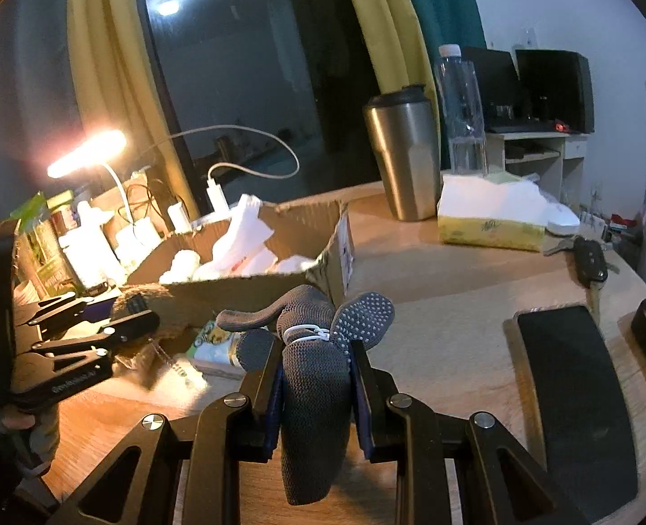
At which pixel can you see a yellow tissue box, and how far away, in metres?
(485, 225), 0.240 metres

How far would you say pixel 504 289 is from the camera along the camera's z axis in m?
0.206

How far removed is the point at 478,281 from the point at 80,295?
2.272 ft

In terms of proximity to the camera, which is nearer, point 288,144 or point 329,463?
point 329,463

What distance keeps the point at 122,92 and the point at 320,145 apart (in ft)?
2.207

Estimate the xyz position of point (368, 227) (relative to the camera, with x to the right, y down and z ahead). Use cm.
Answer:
(6.2, -4.8, 36.9)

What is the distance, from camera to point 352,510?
0.102 metres

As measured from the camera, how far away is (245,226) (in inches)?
11.08

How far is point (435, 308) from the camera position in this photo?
0.706 feet

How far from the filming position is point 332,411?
8.8 cm

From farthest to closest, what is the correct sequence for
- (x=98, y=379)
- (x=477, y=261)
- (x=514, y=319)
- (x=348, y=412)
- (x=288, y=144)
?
1. (x=288, y=144)
2. (x=477, y=261)
3. (x=514, y=319)
4. (x=98, y=379)
5. (x=348, y=412)

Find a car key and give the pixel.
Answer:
(591, 260)

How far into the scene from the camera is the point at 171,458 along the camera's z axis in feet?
0.175

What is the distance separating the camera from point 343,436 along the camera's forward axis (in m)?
0.091

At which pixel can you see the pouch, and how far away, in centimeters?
(140, 300), 19.5 centimeters

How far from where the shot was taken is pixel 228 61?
27.27 inches

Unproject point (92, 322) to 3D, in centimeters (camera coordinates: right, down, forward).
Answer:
(-19.6, 4.9, 17.1)

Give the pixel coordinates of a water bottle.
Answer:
[460,111]

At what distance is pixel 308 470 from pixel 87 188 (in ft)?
2.770

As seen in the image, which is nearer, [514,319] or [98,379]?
[98,379]

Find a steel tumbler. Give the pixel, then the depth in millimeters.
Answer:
(404, 156), 301 millimeters

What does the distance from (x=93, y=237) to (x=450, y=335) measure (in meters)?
0.627

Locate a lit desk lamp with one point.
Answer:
(86, 154)
